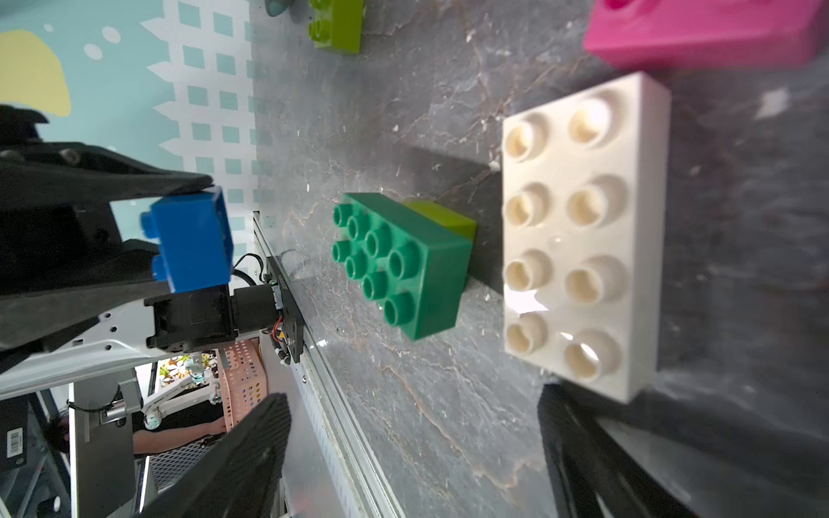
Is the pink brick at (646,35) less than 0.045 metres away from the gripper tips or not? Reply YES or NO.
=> NO.
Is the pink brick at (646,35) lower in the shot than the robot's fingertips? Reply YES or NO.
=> NO.
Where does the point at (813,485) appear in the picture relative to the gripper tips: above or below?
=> Below.
